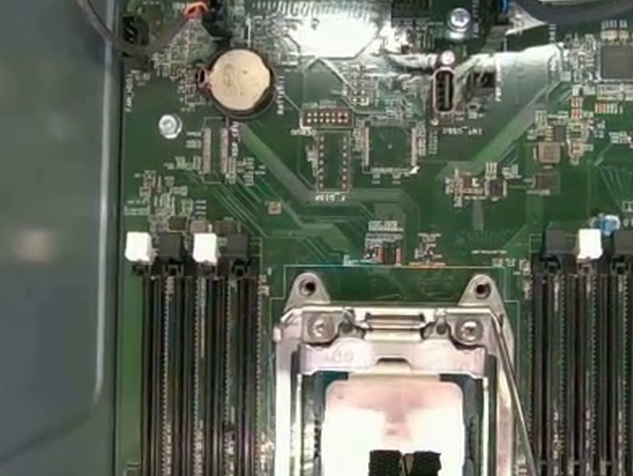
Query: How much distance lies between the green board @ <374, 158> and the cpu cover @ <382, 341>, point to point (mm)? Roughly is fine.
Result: 59
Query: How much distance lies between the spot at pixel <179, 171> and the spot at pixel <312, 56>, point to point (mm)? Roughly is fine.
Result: 58
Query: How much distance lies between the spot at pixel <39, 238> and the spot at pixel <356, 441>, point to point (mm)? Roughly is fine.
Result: 108
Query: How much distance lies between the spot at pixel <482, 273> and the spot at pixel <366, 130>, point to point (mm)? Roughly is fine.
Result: 60
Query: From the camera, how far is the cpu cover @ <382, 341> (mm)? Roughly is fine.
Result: 200
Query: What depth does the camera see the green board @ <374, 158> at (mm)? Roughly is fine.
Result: 209
